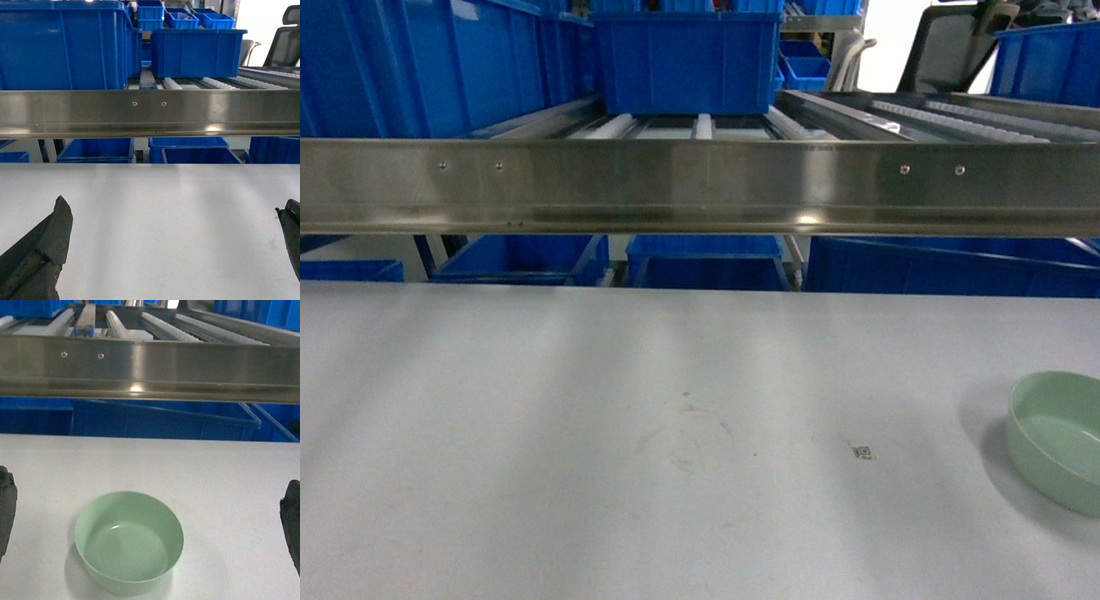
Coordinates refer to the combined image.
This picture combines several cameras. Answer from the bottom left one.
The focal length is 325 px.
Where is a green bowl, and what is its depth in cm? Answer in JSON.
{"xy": [129, 541], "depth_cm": 39.6}
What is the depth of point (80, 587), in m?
0.342
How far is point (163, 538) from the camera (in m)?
0.396
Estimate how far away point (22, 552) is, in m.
0.372
